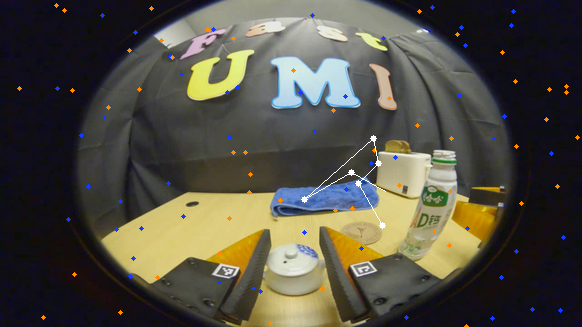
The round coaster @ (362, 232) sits 250 mm from the camera.
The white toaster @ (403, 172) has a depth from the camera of 378 mm.
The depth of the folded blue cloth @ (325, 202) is 389 mm.
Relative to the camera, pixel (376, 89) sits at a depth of 527 mm.
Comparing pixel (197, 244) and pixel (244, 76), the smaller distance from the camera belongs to pixel (197, 244).
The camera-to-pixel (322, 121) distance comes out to 548 mm.
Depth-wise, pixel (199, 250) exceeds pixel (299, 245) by 62 mm.
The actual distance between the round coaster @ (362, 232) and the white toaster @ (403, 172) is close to 295 mm.
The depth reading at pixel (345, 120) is 549 mm.
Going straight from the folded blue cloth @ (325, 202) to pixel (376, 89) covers 649 mm.
